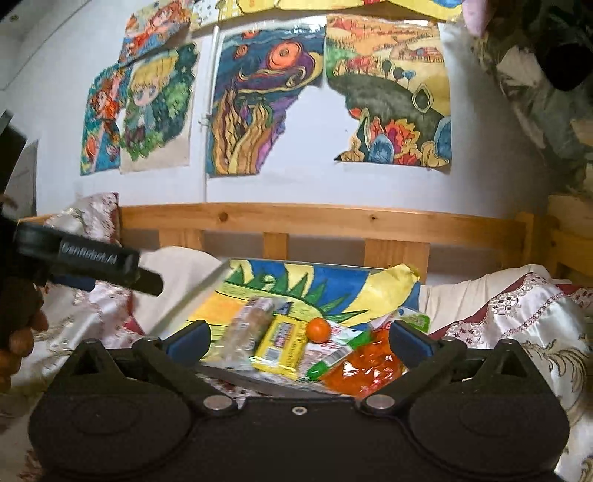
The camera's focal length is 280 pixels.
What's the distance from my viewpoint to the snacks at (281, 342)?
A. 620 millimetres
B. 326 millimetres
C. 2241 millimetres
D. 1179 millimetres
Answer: B. 326 millimetres
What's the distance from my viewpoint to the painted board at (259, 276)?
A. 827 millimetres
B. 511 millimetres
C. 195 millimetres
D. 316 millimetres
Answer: B. 511 millimetres
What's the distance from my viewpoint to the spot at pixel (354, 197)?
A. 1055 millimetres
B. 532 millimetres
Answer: B. 532 millimetres
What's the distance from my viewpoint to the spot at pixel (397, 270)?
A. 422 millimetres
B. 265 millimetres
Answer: A. 422 millimetres
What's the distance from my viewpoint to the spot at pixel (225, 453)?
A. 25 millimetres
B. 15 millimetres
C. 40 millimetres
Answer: C. 40 millimetres
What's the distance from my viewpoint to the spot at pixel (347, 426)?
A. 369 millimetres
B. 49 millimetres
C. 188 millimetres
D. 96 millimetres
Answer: B. 49 millimetres
